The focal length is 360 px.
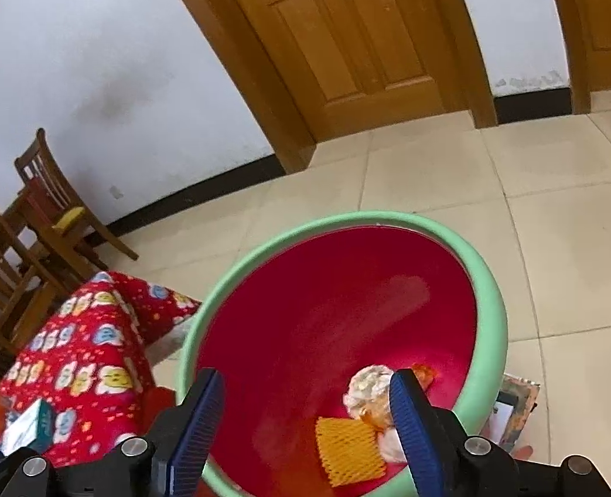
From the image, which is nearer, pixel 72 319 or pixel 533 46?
pixel 72 319

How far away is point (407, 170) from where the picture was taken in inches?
51.22

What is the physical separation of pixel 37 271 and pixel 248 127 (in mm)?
1099

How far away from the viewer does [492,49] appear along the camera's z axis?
1.066 meters

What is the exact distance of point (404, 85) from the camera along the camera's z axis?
1471 millimetres

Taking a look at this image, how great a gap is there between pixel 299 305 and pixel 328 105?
58.46 inches

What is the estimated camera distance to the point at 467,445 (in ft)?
0.226

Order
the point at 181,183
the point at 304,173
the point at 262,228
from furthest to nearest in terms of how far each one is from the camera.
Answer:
1. the point at 181,183
2. the point at 304,173
3. the point at 262,228

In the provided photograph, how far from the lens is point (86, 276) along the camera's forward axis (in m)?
1.427

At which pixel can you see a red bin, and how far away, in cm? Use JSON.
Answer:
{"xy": [318, 327], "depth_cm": 37.6}

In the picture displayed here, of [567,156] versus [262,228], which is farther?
[262,228]

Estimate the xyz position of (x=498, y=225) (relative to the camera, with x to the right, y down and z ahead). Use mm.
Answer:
(542, -75, 920)

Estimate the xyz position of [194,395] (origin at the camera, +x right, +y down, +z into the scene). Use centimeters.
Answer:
(-3.2, 4.1, 9.2)

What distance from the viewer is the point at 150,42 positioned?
1.324m

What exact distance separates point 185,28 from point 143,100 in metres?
0.454

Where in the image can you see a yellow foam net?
(348, 447)

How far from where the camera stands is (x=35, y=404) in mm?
249

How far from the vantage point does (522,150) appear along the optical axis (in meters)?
1.093

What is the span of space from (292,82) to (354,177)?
0.589 m
